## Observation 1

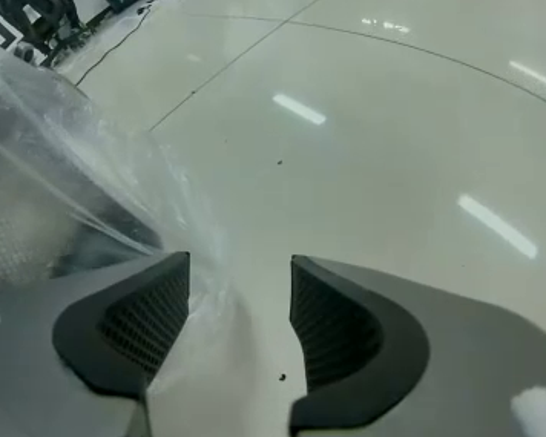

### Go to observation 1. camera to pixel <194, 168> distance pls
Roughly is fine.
25 cm

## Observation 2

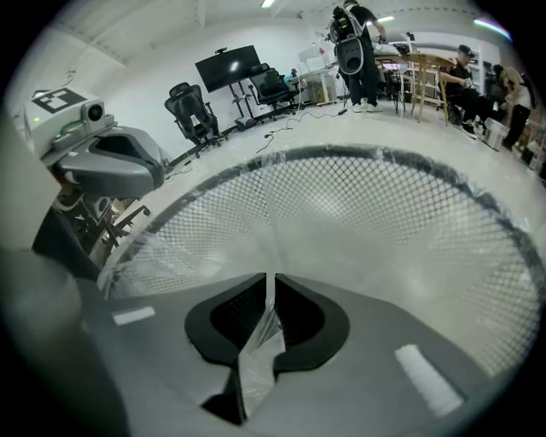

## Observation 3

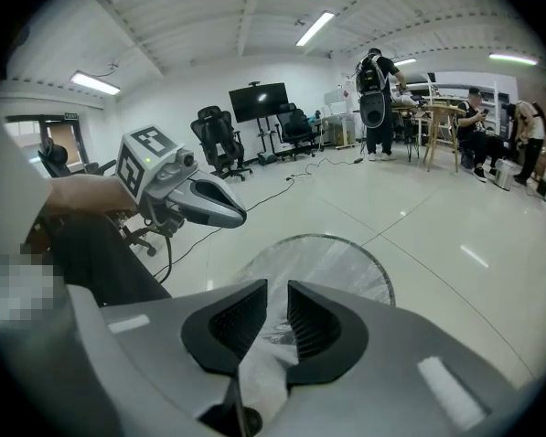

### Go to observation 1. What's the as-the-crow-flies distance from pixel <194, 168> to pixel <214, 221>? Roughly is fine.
8 cm

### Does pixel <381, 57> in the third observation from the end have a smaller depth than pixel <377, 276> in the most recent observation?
no

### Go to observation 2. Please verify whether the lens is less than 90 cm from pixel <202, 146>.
no

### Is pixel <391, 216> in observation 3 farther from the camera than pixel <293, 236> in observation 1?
yes

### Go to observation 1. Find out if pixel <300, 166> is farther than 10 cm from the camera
yes

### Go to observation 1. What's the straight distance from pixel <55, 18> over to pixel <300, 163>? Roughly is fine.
236 cm

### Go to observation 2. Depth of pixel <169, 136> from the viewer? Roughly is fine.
222 cm

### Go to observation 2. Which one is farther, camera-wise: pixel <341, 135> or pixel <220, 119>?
pixel <220, 119>

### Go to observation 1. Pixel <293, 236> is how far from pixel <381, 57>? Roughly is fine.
24 cm

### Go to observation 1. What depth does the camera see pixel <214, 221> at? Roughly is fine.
22 cm

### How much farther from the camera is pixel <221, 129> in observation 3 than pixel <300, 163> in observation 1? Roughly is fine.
154 cm

